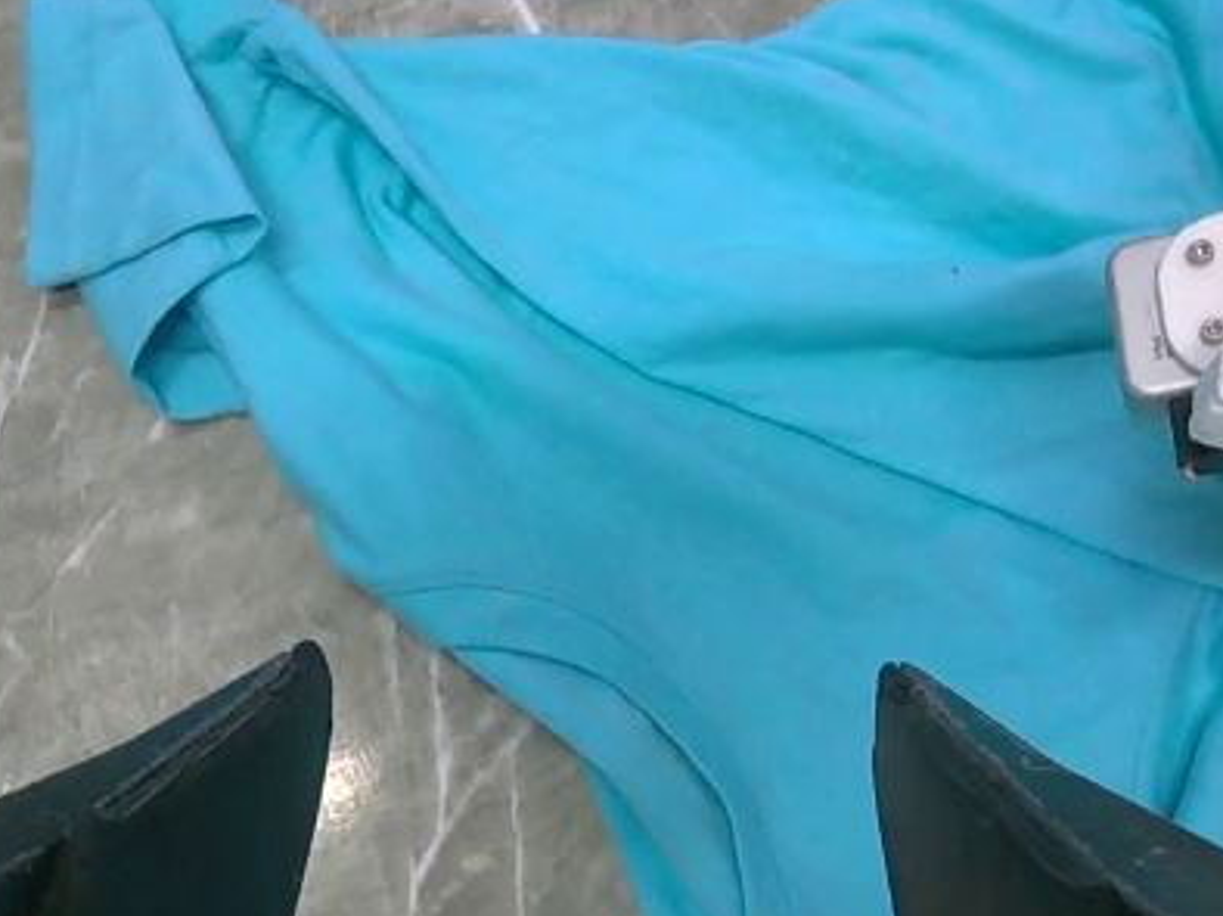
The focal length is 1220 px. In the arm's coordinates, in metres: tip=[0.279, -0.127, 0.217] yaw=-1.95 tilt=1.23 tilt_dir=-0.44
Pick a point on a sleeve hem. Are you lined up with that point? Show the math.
Sleeve hem: pixel (169, 228)
Going straight down, the gripper lands at: (499, 850)
Gap right in the picture ≈ -0.105 m
Gap up in the picture ≈ 0.167 m
Picture right, in the arm's axes = (cos(yaw), sin(yaw)) = (cos(-1.95), sin(-1.95)) = (-0.370, -0.929)
Picture up, in the arm's axes = (-sin(yaw), cos(yaw)) = (0.929, -0.370)
Move = gap right * picture right + gap up * picture up = -0.105 * (-0.370, -0.929) + 0.167 * (0.929, -0.370) = (0.194, 0.036) m
Target = tip + move = (0.279, -0.127) + (0.194, 0.036) = (0.473, -0.091) m
Distance to move = sqrt(0.194^2 + 0.036^2) = 0.197 m
Lined up (within 0.02 m)? 0.197 >= 0.02, so no
